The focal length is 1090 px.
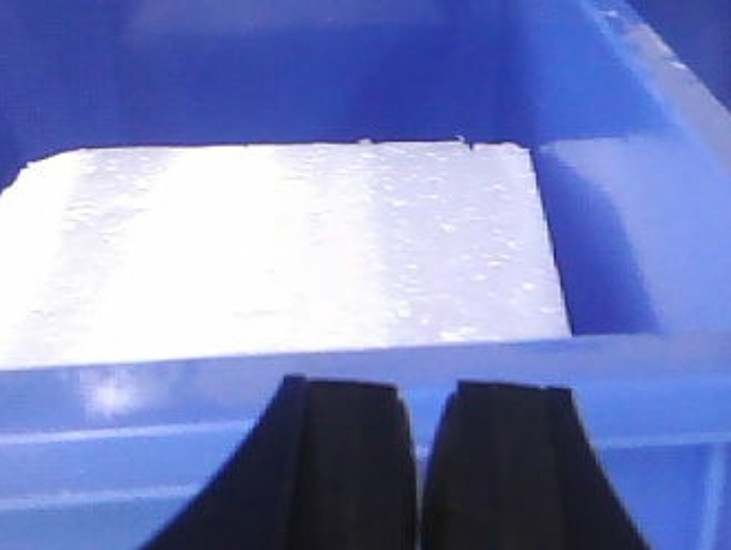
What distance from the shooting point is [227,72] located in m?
0.64

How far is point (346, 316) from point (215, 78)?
0.946ft

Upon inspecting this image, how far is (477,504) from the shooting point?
0.10 metres

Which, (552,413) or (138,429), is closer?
(552,413)

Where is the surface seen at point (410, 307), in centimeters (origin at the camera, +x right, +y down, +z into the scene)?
(1.7, 1.2, 39.5)

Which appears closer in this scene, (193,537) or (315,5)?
(193,537)

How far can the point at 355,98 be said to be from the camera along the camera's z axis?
64.3 cm

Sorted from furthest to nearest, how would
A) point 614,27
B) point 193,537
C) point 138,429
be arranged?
point 614,27
point 138,429
point 193,537

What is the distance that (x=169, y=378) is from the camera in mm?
197

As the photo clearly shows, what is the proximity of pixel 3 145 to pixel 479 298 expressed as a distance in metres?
0.36

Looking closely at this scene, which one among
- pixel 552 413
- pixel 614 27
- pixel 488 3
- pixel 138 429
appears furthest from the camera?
pixel 488 3

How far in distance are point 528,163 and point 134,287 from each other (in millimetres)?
192

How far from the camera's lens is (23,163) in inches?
25.76

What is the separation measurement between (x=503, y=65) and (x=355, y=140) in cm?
10.3

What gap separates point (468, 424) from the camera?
10.9cm

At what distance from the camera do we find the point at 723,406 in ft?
0.64

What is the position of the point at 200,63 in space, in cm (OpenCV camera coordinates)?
(-9.6, -12.3, 63.4)

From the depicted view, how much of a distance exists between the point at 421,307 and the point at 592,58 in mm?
115

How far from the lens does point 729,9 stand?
0.65 m

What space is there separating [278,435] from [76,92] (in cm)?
57.0

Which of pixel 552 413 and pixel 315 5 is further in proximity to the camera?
pixel 315 5

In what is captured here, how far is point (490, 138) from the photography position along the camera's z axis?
0.66 metres

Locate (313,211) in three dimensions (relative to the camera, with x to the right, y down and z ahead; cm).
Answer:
(-2.2, -2.7, 47.3)
